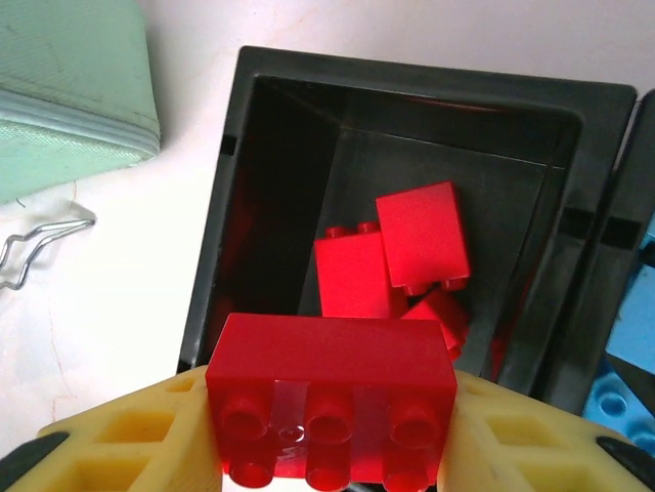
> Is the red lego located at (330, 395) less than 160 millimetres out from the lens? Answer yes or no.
Yes.
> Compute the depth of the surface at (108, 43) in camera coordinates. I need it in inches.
8.5
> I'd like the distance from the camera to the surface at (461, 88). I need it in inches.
4.4
